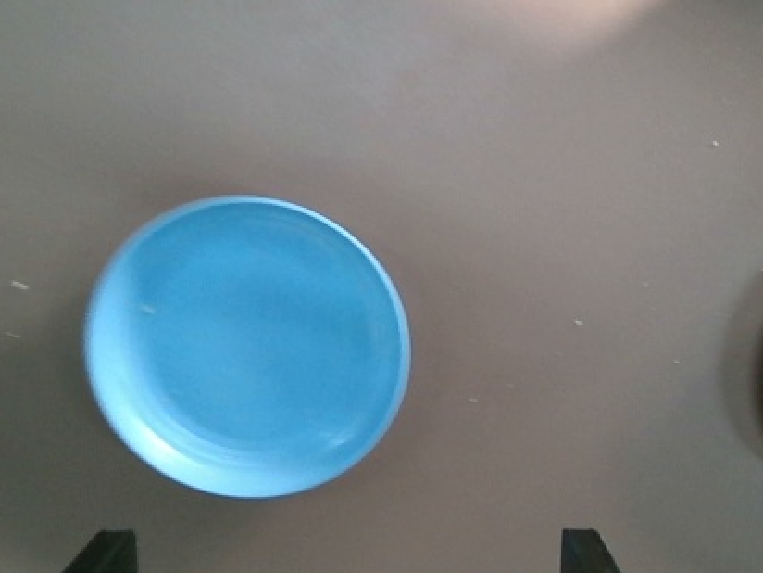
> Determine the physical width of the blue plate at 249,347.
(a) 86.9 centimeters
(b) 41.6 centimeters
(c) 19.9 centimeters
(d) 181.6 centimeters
(c) 19.9 centimeters
